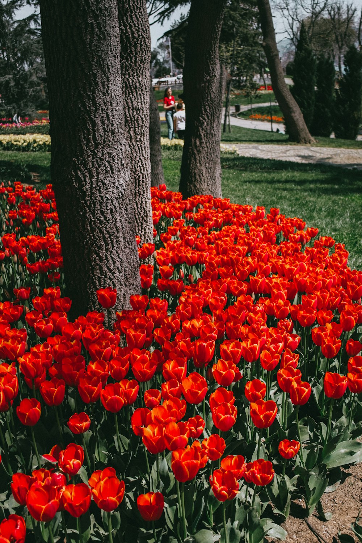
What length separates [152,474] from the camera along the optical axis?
1747 mm

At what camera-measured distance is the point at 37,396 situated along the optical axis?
212 cm

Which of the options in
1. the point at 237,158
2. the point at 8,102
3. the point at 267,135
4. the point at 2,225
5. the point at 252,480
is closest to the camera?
the point at 252,480

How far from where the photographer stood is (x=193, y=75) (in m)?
6.18

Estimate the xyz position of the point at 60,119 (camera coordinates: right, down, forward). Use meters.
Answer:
(-0.68, -0.85, 2.61)

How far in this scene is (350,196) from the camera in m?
9.20

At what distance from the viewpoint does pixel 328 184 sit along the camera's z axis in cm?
1056

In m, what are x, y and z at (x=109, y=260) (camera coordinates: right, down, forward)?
(-0.44, -0.07, 2.84)

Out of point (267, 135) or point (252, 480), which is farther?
point (267, 135)

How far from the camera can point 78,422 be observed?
161 cm

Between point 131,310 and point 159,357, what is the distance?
61 centimetres

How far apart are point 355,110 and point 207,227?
23126 millimetres

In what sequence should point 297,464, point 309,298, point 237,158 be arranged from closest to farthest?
point 297,464 < point 309,298 < point 237,158

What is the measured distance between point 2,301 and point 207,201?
2.64 metres

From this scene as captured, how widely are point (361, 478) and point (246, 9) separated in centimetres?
2529

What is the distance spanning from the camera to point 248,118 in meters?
37.5

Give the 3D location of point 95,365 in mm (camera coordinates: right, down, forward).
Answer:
(-329, 359, 1788)

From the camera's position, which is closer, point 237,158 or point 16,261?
point 16,261

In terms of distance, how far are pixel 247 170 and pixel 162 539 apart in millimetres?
11986

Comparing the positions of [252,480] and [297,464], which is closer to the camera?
[252,480]

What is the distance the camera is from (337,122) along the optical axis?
24.7m

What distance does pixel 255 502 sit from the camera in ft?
5.51

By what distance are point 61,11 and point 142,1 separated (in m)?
1.72
